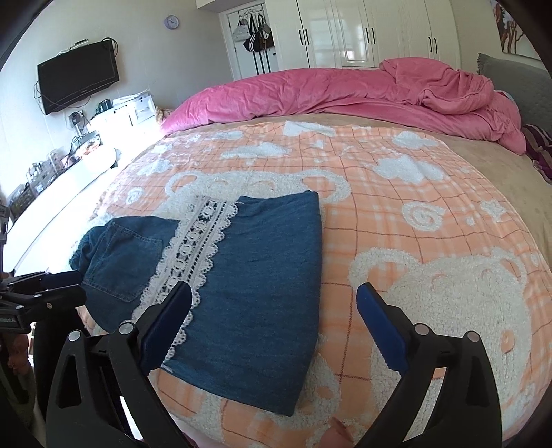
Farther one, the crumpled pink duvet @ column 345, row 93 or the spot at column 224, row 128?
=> the spot at column 224, row 128
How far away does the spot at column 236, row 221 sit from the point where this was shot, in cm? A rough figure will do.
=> approximately 24 centimeters
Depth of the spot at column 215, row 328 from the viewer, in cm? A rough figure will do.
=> approximately 16 centimeters
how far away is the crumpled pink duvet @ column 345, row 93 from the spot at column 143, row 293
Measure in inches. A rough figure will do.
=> approximately 33 inches
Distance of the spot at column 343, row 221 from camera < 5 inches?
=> no
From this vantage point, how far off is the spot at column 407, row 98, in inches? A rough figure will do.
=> approximately 21 inches
